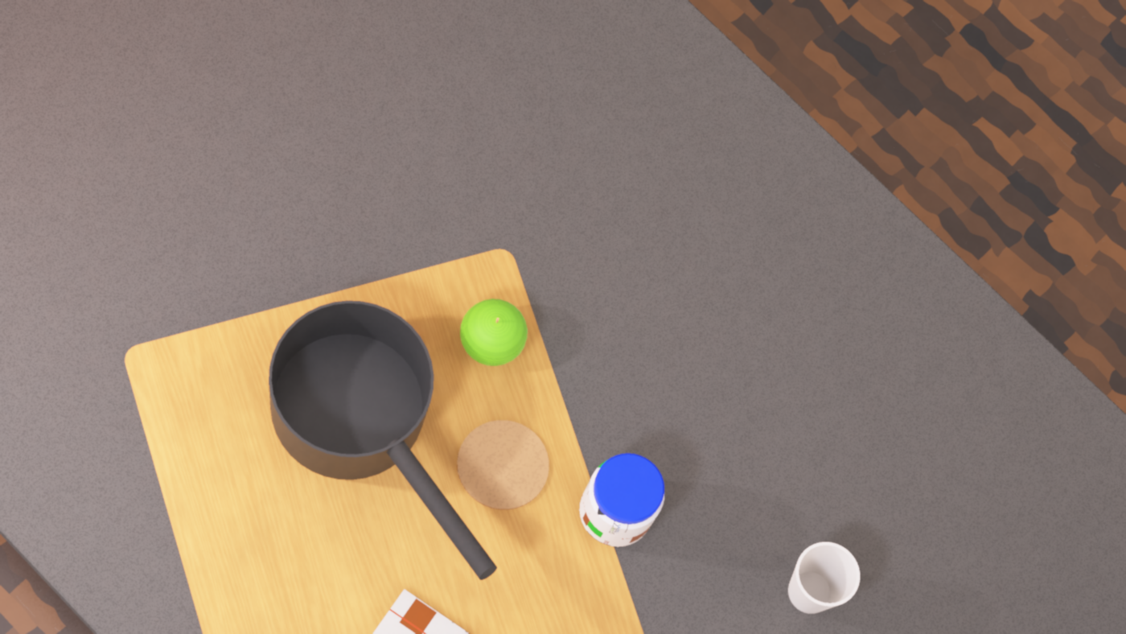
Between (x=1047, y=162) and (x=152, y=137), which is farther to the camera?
(x=1047, y=162)

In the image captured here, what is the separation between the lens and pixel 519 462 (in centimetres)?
248.0

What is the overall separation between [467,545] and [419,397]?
0.23 metres

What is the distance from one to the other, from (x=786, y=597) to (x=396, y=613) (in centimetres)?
41.7

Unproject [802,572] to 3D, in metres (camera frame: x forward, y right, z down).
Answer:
(2.475, 0.255, 0.272)

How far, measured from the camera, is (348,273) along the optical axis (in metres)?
2.53

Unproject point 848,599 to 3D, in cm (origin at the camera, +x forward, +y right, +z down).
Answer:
(239.5, 29.5, 29.1)

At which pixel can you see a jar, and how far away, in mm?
[622,500], 2380 mm

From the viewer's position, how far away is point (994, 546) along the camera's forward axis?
8.272ft

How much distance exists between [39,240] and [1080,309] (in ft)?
5.25

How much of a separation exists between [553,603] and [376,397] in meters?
0.29

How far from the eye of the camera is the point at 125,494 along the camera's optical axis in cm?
241.9

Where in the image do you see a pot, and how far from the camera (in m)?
[361, 404], 2.479 m

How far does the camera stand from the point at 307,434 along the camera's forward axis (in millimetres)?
2460

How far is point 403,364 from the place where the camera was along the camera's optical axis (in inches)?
98.43

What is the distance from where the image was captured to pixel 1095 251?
3432mm

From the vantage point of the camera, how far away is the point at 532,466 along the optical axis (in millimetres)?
2480

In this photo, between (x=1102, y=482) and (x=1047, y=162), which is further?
(x=1047, y=162)

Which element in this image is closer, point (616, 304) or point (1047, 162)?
point (616, 304)
